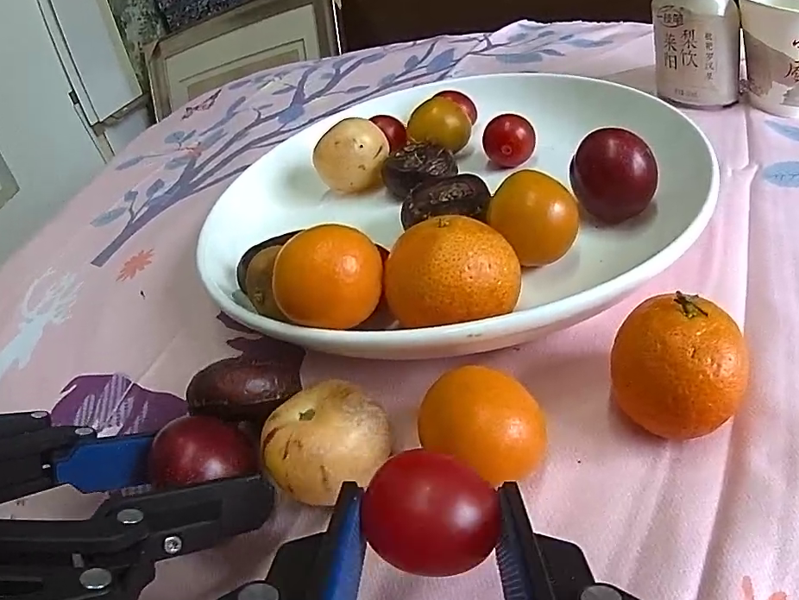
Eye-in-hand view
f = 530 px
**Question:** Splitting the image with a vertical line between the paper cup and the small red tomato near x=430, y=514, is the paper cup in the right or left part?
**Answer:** right

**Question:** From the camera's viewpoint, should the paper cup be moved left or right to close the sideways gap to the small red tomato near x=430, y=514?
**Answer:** left

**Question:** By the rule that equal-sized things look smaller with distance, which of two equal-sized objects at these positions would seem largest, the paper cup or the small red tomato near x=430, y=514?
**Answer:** the small red tomato

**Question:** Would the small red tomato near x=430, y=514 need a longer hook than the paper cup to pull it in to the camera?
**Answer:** no

